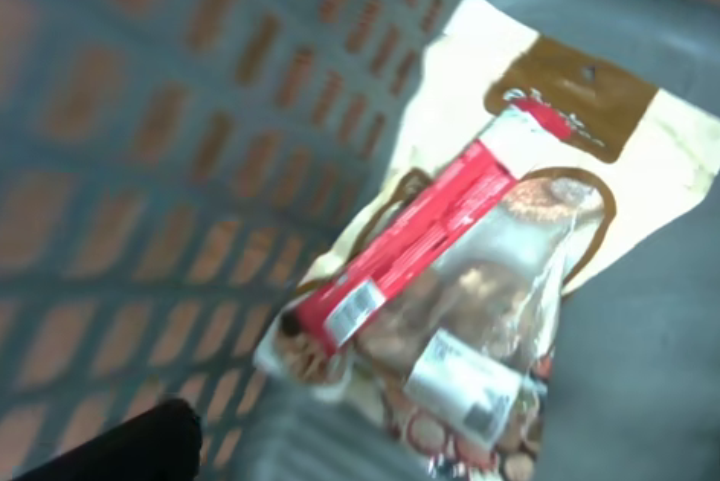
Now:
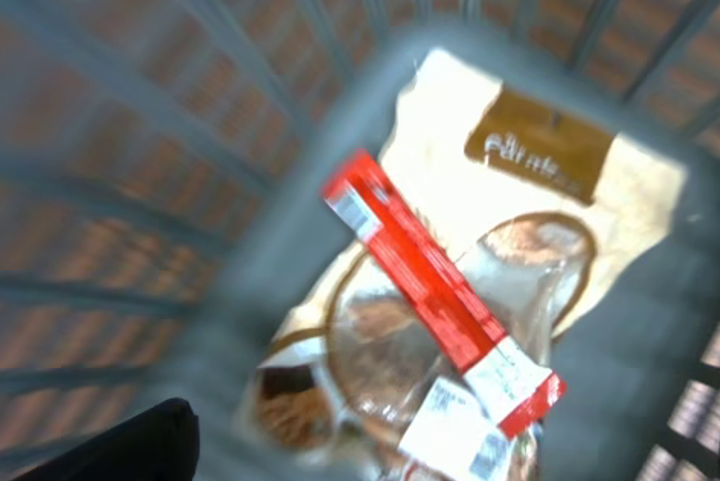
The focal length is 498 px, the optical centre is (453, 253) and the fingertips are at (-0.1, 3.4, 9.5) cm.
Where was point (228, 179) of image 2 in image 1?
[323, 167]
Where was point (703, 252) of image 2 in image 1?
out of view
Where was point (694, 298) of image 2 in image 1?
out of view
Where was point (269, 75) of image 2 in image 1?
[346, 60]
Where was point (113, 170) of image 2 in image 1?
[221, 173]
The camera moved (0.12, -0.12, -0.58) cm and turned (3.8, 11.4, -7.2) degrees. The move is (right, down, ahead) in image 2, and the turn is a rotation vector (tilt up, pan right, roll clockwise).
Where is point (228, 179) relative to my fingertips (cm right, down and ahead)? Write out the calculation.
Same point in image 1: (323, 167)
Lens distortion: small
Corrected for the turn = (323, 167) rotated by (-3.8, -11.4, 7.2) degrees = (223, 173)
Parallax in y = 173 - 179 = -6 px, too small to triangulate
Estimated depth: about 21.5 cm
Right of the camera = (x - centre x) * depth / focal length = (228 - 453) * 21.5 / 498 = -9.7 cm
Down from the camera = (y - centre y) * depth / focal length = (179 - 253) * 21.5 / 498 = -3.2 cm
Offset = (right, down, depth) - fingertips = (-9.7, -3.2, 21.5) - (-0.1, 3.4, 9.5) = (-9.6, -6.6, 12.0) cm
Is that point where the fingertips would close? no
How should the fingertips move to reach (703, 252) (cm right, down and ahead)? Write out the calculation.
Same point in image 1: out of view, so can't triangulate
Estimated depth: about 27.1 cm
Right of the camera = (x - centre x) * depth / focal length = (703 - 453) * 27.1 / 498 = 13.6 cm
Down from the camera = (y - centre y) * depth / focal length = (252 - 253) * 27.1 / 498 = -0.1 cm
Offset = (right, down, depth) - fingertips = (13.6, -0.1, 27.1) - (-0.1, 3.4, 9.5) = (13.7, -3.5, 17.6) cm
Is that point where the fingertips would close? no
